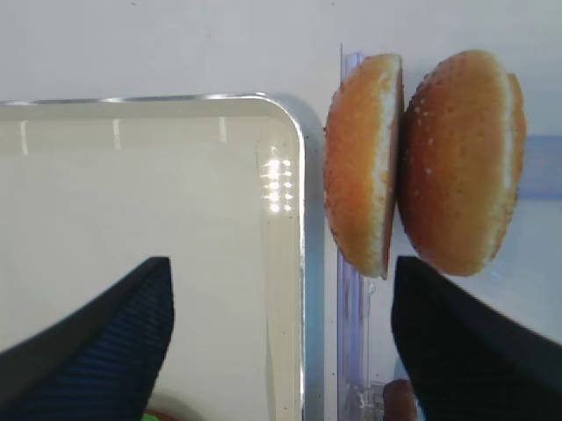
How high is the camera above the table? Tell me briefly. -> The camera is at 25.4 centimetres.
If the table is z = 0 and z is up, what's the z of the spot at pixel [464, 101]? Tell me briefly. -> Its height is 9.0 centimetres.
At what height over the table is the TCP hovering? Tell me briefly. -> I'd estimate 13.9 centimetres.
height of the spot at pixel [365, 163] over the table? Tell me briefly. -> Its height is 10.6 centimetres.
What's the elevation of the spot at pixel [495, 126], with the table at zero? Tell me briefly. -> It's 9.7 centimetres up.
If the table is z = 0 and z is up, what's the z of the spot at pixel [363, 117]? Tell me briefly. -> Its height is 10.3 centimetres.
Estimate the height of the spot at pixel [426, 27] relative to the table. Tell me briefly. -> Its height is 0.0 centimetres.
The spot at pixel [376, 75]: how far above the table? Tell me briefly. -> It's 9.5 centimetres up.
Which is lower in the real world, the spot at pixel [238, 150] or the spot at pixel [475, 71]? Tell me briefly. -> The spot at pixel [238, 150] is lower.
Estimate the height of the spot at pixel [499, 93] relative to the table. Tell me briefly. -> Its height is 9.2 centimetres.
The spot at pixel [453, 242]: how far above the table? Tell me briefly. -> Its height is 9.1 centimetres.
